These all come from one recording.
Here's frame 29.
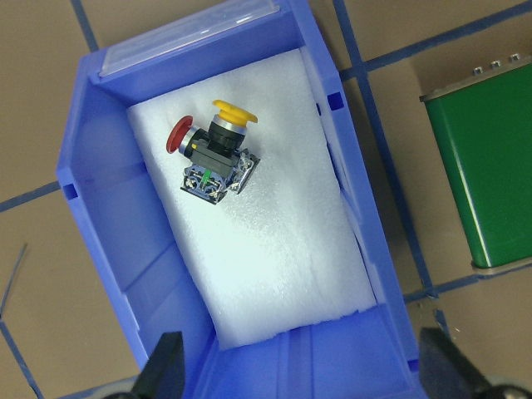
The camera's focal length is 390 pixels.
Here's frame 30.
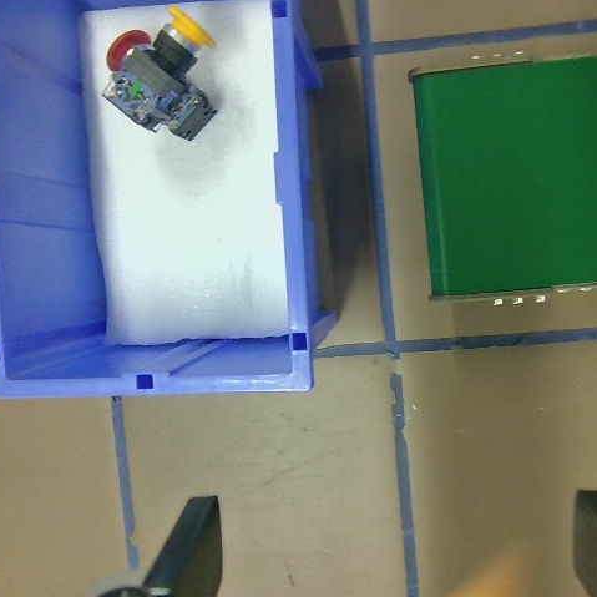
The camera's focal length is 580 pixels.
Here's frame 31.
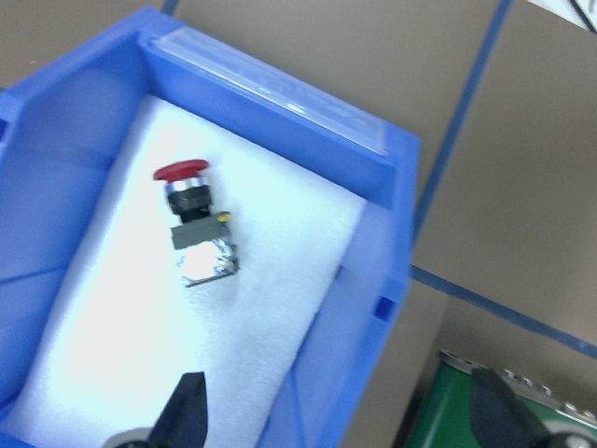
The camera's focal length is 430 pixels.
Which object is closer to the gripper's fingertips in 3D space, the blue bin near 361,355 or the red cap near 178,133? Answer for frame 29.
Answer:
the blue bin
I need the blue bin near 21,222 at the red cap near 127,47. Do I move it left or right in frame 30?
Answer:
right
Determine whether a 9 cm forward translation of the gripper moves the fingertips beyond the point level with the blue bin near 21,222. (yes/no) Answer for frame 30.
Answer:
no
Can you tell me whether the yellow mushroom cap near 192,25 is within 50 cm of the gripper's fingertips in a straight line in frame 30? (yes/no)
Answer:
yes
